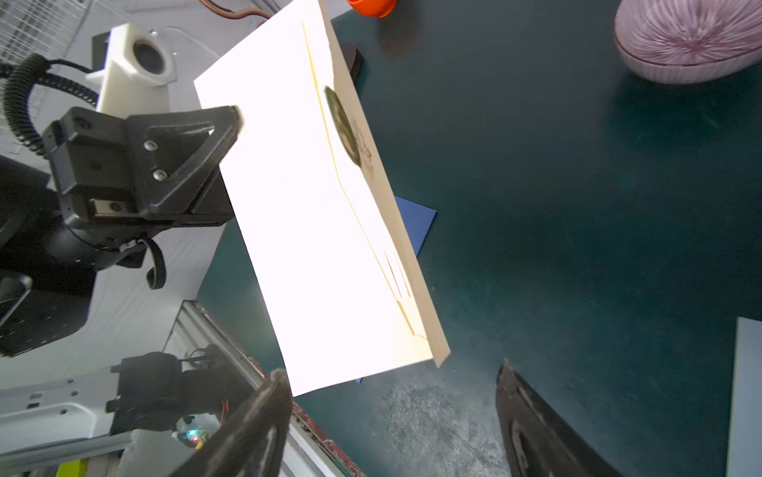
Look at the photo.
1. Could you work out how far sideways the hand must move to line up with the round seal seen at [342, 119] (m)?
left 0.027m
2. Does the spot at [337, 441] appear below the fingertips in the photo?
yes
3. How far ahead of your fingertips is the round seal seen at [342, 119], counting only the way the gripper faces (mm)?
approx. 99mm
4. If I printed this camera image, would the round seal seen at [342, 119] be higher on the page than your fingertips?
yes
